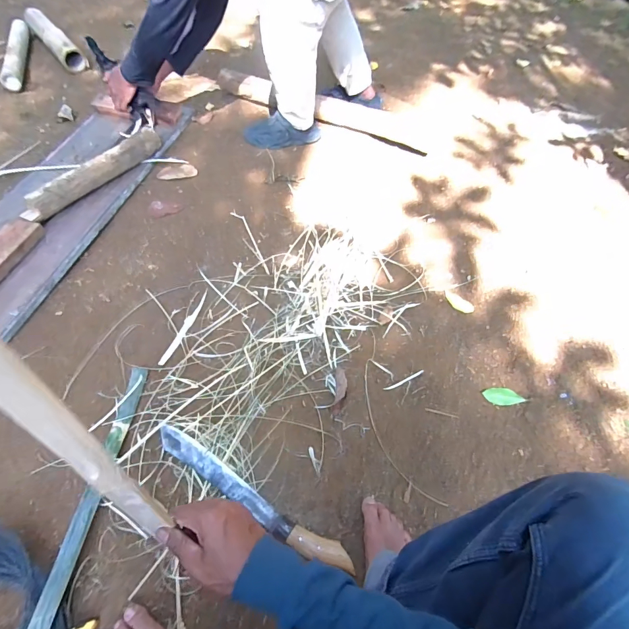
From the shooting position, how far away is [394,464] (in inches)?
29.30

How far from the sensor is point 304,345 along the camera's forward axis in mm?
886

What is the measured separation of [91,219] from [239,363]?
63.9 cm

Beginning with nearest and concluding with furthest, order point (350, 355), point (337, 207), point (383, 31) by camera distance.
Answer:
point (350, 355)
point (337, 207)
point (383, 31)

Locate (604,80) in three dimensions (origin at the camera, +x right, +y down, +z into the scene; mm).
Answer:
(1413, -1141, 1823)

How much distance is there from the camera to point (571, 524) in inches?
13.41

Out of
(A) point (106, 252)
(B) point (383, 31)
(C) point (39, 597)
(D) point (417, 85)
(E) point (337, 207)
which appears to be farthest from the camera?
(B) point (383, 31)

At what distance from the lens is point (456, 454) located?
76.2cm

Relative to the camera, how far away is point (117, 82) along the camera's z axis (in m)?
1.155

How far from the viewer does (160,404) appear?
78.6 centimetres

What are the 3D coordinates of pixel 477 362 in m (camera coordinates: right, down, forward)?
(0.383, 0.113, 0.883)

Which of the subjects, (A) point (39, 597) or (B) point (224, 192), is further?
(B) point (224, 192)

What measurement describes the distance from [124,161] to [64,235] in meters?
0.318

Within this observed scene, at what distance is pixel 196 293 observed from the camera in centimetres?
95.0

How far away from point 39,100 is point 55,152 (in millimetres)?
458

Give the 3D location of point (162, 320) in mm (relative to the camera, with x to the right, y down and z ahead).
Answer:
(-368, 15, 907)

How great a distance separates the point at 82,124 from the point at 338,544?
60.15 inches

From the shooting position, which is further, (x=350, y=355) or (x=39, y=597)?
(x=350, y=355)

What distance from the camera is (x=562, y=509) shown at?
351 millimetres

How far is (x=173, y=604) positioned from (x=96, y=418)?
378 millimetres

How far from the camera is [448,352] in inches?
35.06

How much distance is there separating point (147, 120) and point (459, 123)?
1176mm

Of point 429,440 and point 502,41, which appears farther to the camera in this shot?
point 502,41
